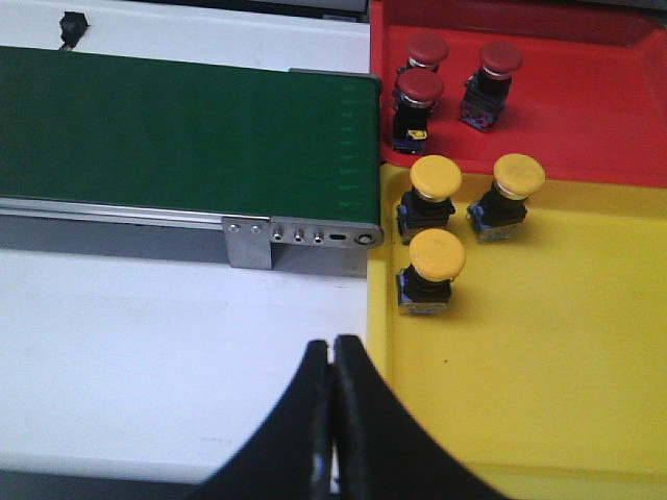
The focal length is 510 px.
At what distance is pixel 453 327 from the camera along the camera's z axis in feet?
1.279

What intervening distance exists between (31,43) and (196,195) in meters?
0.333

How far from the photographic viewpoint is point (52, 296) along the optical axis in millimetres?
388

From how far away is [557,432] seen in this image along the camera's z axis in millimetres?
352

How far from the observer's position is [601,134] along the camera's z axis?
1.673 feet

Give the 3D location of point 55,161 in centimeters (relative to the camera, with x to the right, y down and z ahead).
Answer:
(-19.4, -5.4, 36.6)

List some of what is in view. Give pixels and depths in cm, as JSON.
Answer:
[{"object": "yellow tray", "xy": [542, 375], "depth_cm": 37.3}, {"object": "red tray", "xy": [614, 114], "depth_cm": 52.9}]

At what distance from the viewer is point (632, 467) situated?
1.123 feet

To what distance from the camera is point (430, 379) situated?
1.205ft

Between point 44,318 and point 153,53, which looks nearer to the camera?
point 44,318

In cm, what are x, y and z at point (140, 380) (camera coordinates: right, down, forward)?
(-13.1, 9.9, 35.7)

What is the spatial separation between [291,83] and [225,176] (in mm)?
110

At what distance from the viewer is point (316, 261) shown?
0.418m

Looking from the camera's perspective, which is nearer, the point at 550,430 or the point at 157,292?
the point at 550,430

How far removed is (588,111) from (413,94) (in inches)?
8.81

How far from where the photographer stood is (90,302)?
387 mm

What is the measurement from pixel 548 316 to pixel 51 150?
390mm

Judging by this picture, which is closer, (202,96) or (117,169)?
(117,169)
